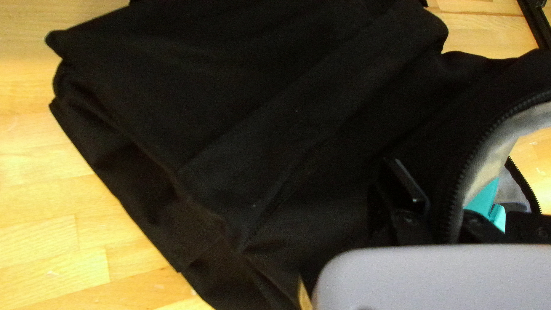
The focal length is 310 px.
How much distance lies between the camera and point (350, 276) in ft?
0.244

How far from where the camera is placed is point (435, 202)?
0.399 ft

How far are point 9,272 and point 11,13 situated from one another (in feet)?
0.674

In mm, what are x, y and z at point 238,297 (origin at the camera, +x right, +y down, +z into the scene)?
(-30, 114, 246)

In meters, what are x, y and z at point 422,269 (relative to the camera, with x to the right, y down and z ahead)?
(0.036, 0.028, 0.075)

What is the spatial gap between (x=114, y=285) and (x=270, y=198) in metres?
0.147

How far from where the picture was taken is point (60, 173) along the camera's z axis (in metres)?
0.237

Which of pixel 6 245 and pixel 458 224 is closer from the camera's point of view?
pixel 458 224

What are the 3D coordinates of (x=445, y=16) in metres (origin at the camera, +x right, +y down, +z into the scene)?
(0.259, -0.211, 0.481)

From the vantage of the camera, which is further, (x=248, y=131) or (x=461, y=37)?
(x=461, y=37)

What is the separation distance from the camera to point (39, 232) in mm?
222

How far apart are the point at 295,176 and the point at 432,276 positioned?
12.3 centimetres

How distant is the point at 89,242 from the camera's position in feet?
0.762

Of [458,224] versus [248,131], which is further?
[248,131]

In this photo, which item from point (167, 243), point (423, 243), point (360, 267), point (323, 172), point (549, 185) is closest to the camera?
point (360, 267)

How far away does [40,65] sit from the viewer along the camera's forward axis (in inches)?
9.93

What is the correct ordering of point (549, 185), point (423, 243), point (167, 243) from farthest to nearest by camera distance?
point (549, 185) → point (167, 243) → point (423, 243)

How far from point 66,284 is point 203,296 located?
0.098 metres

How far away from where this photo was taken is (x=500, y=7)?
551mm

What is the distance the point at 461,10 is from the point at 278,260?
530 mm

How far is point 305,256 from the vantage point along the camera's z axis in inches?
6.96

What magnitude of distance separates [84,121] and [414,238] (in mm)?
241

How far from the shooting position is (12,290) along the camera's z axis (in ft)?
0.681
